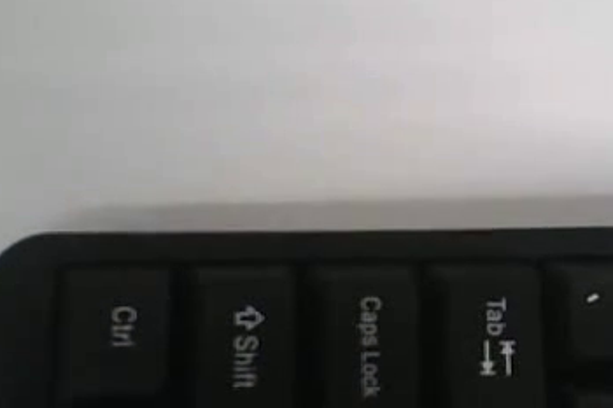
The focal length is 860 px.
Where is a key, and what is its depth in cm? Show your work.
Pixel: (491, 368)
Edge pixels: (444, 348), (540, 342)
Span in pixels = √((540 − 444)² + (348 − 342)²) = 96 px
Real span ≈ 1.5 cm
Depth = focal length × real span / span in pixels = 860 × 1.5 / 96 = 13.4 cm
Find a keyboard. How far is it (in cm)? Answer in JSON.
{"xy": [172, 393], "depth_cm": 13.0}
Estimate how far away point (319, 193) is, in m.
0.155
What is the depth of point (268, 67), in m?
0.159
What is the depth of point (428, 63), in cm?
16.1
